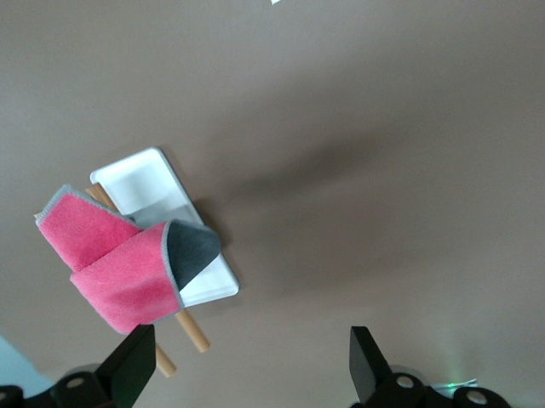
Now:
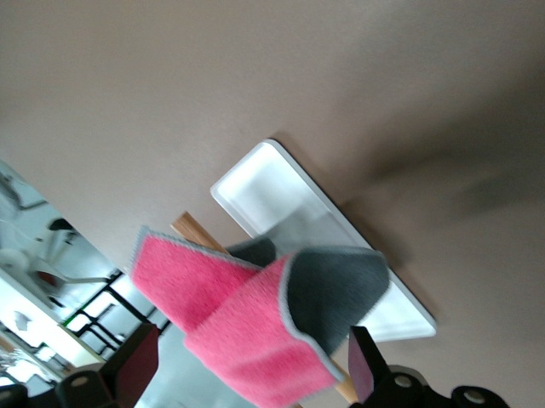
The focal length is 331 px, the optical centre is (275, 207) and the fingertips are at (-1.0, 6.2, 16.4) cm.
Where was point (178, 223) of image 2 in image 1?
[93, 188]
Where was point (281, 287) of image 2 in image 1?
[163, 237]
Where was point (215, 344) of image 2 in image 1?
[105, 274]
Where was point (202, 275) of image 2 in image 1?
[103, 227]
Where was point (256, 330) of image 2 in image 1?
[142, 263]
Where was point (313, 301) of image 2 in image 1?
[174, 254]
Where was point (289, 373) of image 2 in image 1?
[152, 299]
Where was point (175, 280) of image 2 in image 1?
[82, 228]
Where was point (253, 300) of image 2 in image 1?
[142, 244]
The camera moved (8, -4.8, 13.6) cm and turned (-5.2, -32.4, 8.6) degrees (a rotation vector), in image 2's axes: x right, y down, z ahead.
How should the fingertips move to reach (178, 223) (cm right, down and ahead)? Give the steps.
Same point in image 1: (93, 188)
Lens distortion: small
Corrected for the turn = (93, 188) rotated by (5.2, 32.4, -8.6) degrees = (292, 172)
Shift in x = 292 − 178 = 114 px
Pixels from centre = 292 − 275 = 17 px
Depth = (focal length × move right − pixels from centre × move ahead) ÷ shift = (331 × 8 − 17 × 13.6) ÷ 114 = (2648 − 231.2) ÷ 114 = 2416.8 ÷ 114 = 21.2 cm
Right of the camera = (x − centre x) × depth ÷ focal length = (178 − 275) × 21.2 ÷ 331 = -6.2 cm
Down from the camera = (y − centre y) × depth ÷ focal length = (223 − 207) × 21.2 ÷ 331 = 1.0 cm
Offset = (right, down, depth) − fingertips = (-6.2, 1.0, 21.2) − (-1.0, 6.2, 16.4) = (-5.2, -5.2, 4.8) cm
Would closing now pinch that exact spot? no
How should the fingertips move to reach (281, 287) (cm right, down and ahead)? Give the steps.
Same point in image 1: (163, 237)
Lens distortion: small
Corrected for the turn = (163, 237) rotated by (5.2, 32.4, -8.6) degrees = (359, 208)
Shift in y = 208 − 287 = -79 px
Pixels from centre = 208 − 207 = 1 px
Depth = (focal length × move down − pixels from centre × move ahead) ÷ shift = (331 × (-4.8) − 1 × 13.6) ÷ (-79) = (-1588.8 − 13.6) ÷ (-79) = -1602.4 ÷ (-79) = 20.3 cm
Right of the camera = (x − centre x) × depth ÷ focal length = (281 − 275) × 20.3 ÷ 331 = 0.4 cm
Down from the camera = (y − centre y) × depth ÷ focal length = (287 − 207) × 20.3 ÷ 331 = 4.9 cm
Offset = (right, down, depth) − fingertips = (0.4, 4.9, 20.3) − (-1.0, 6.2, 16.4) = (1.4, -1.3, 3.9) cm
Would closing now pinch that exact spot? no
